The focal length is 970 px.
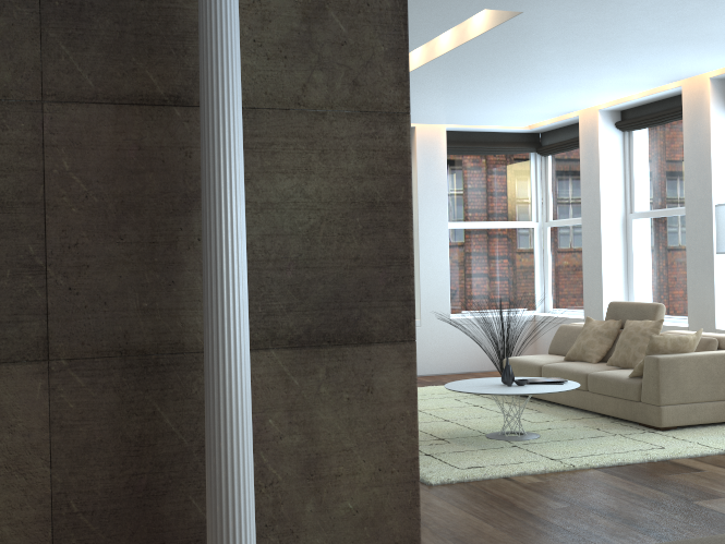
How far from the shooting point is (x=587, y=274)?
10.9 meters

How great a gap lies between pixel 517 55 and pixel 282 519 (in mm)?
4846

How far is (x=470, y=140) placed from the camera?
12101 mm

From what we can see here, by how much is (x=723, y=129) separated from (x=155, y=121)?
260 inches

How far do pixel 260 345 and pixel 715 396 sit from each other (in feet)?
15.7

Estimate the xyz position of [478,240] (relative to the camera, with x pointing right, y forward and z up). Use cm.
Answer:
(146, 1221, 40)

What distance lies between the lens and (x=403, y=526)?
167 inches

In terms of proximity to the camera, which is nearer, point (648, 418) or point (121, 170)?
point (121, 170)

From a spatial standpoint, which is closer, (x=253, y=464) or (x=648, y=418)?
(x=253, y=464)

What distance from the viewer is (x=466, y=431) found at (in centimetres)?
761

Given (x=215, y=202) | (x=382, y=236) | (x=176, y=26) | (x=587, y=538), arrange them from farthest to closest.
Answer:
(x=587, y=538) → (x=382, y=236) → (x=176, y=26) → (x=215, y=202)

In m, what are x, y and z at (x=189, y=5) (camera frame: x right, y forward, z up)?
(-0.71, 3.94, 1.08)

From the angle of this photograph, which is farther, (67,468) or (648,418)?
(648,418)

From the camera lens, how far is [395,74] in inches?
167

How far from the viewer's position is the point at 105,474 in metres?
3.82

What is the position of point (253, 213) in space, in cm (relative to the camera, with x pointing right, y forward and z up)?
(-45, 402, 25)

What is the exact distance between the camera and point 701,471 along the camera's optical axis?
19.8 feet

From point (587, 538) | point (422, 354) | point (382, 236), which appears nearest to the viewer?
point (382, 236)

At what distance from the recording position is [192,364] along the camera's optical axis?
3.94 m

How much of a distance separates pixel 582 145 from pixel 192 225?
25.6 feet

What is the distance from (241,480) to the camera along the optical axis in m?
3.69

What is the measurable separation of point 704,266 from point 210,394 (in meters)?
6.57

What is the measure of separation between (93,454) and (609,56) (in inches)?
222
